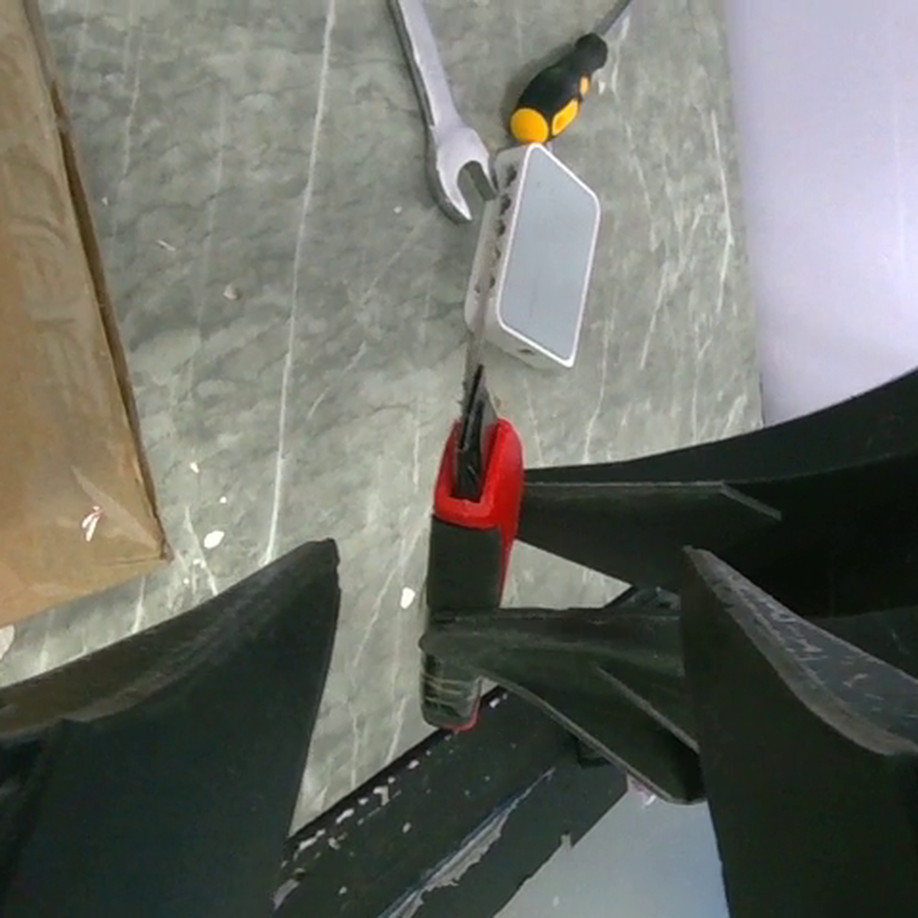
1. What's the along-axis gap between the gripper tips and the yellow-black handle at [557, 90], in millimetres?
346 mm.
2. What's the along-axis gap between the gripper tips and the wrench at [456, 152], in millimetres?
291 mm.
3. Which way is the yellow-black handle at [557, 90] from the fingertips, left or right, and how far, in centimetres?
Right: 1.1 cm.
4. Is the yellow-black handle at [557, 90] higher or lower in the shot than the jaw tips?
Higher.
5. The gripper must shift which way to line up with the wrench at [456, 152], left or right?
Left.
